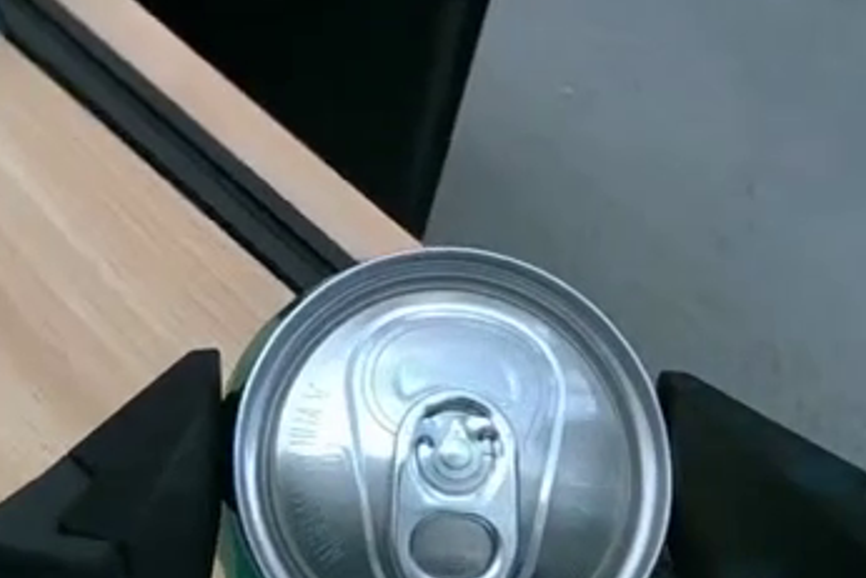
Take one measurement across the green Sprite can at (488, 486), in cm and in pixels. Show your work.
Real span ≈ 4.9 cm
Endpoints: (233, 469), (670, 499)
Span in the image = √((670 - 233)² + (499 - 469)²) = 438 px
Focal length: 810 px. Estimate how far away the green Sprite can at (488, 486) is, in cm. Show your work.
Distance = focal length · real span / span in the image = 810 · 4.9 / 438 = 9.1 cm
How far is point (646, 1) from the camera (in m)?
1.21
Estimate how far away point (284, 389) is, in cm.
9.5
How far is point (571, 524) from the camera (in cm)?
9.1
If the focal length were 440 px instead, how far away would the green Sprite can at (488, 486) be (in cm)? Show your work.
Distance = focal length · real span / span in the image = 440 · 4.9 / 438 = 4.9 cm
